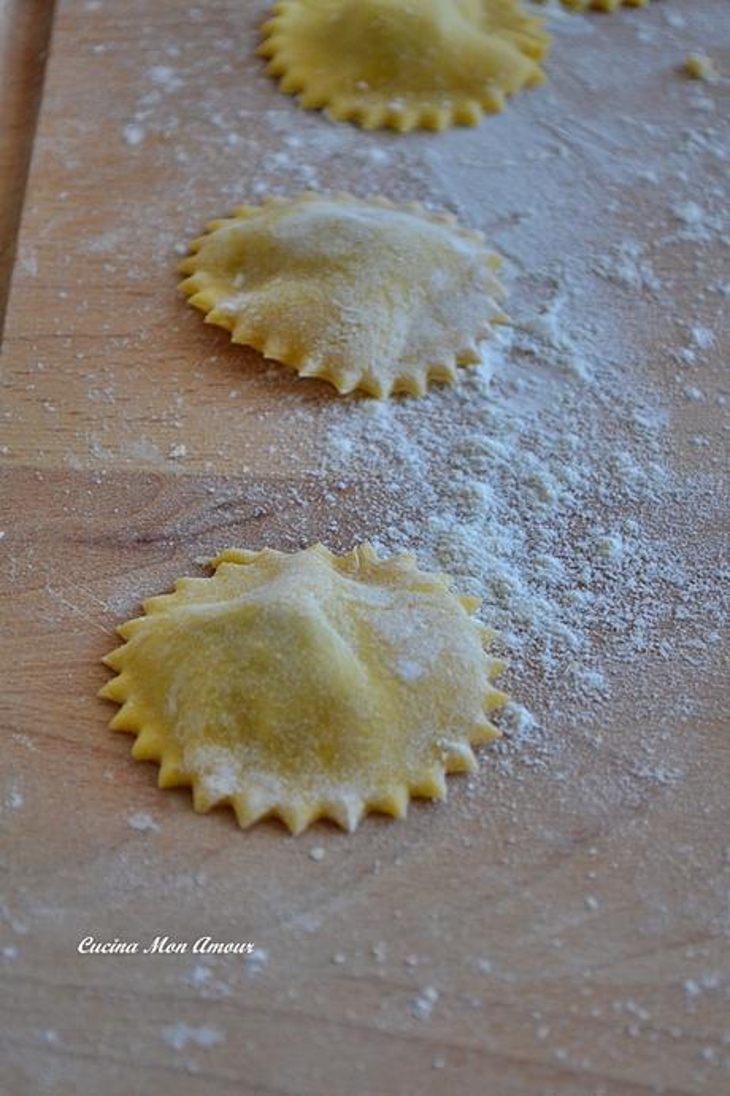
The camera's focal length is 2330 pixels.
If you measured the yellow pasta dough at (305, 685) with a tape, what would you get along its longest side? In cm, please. 6.8
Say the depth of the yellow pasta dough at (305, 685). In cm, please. 40.3
